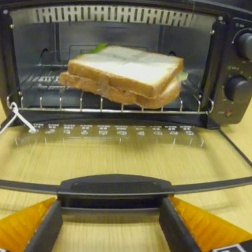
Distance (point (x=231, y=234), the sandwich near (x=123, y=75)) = 7.0 inches
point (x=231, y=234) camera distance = 3.5 inches
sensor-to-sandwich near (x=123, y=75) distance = 8.1 inches
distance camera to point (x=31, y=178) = 7.5 inches
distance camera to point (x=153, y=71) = 8.6 inches
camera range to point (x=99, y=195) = 5.5 inches
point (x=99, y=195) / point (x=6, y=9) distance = 9.0 inches
